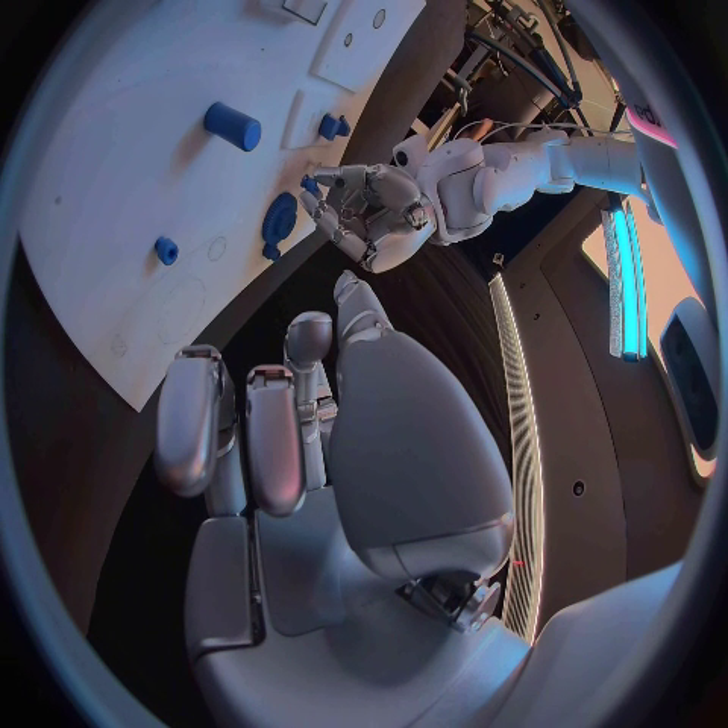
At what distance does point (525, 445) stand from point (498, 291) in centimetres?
197.5

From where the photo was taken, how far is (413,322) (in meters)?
1.144

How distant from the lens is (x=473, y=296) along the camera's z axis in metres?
2.063

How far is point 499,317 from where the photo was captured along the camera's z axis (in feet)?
7.830

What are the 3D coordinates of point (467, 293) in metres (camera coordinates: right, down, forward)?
(1.172, -0.596, 1.951)

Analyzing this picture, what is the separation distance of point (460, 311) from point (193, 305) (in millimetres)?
1833

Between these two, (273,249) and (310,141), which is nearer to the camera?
(310,141)

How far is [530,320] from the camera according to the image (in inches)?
78.37

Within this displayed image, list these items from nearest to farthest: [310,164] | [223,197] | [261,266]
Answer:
[223,197]
[310,164]
[261,266]

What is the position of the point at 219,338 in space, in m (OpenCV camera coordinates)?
(-0.215, -0.030, 0.273)

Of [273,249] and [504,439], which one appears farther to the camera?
[504,439]

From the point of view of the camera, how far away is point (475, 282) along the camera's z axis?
2.325 meters

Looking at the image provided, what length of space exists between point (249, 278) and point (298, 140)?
0.544 ft

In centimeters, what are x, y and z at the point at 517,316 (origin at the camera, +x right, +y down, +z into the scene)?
(210.5, -49.5, 218.0)

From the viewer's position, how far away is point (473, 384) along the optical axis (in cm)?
135.5

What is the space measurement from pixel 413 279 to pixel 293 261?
1.072 m

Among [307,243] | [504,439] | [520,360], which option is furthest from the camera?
[520,360]

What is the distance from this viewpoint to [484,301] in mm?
2290

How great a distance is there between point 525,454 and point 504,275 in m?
2.310

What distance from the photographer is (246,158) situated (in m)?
0.129

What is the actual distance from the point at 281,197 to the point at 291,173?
1.10 inches

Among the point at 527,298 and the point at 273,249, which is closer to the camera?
the point at 273,249

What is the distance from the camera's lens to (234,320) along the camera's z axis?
29.7 cm
